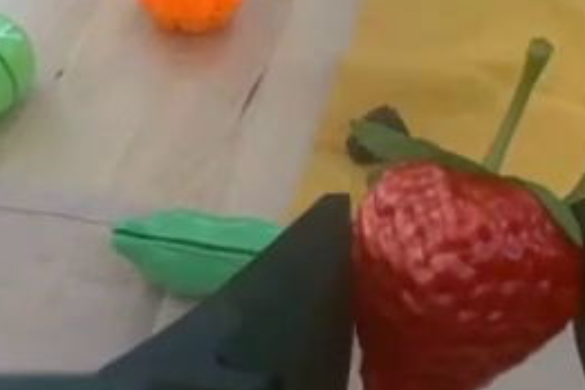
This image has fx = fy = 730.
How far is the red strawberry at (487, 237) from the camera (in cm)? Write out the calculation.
Real span ≈ 3.0 cm
Endpoints: (353, 242), (582, 235)
Span in the image = √((582 - 353)² + (242 - 235)²) = 229 px
Depth = focal length · real span / span in the image = 730 · 3.0 / 229 = 9.6 cm
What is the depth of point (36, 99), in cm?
32.1
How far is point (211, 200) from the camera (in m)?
0.298
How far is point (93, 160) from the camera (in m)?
0.304
